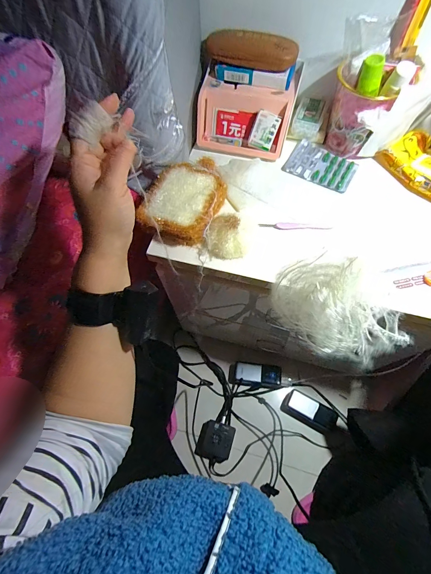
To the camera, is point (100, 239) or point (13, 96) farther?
point (13, 96)

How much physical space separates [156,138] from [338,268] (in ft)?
1.164

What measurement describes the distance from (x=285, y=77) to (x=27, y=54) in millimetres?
392

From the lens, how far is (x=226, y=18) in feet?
1.636

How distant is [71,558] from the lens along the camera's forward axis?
18.2 centimetres

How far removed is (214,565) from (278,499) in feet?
1.943

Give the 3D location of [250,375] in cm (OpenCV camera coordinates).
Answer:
(9.8, 24.9, 79.5)

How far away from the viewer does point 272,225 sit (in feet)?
1.558

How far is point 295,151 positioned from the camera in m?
0.540

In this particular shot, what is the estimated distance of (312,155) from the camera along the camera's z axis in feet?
1.774

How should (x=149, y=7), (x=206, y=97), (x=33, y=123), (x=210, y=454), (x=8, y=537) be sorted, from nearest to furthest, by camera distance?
(x=8, y=537) → (x=149, y=7) → (x=33, y=123) → (x=206, y=97) → (x=210, y=454)

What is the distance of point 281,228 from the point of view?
0.468 m

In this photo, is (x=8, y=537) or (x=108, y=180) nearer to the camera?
(x=8, y=537)

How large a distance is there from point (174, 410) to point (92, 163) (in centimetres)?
69.6

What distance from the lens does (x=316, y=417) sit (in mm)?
748

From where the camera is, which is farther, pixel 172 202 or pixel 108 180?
pixel 172 202

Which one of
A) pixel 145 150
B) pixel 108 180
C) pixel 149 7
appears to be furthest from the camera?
pixel 145 150

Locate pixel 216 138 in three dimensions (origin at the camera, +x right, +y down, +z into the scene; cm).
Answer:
(0.3, -28.6, 54.6)

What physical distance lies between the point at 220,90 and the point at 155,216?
27.7 centimetres

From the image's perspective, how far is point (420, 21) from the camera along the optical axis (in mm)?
415

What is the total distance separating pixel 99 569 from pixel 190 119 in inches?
23.22

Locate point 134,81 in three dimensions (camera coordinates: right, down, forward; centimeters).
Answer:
(-10.5, -26.7, 36.7)

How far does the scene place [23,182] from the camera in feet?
1.239
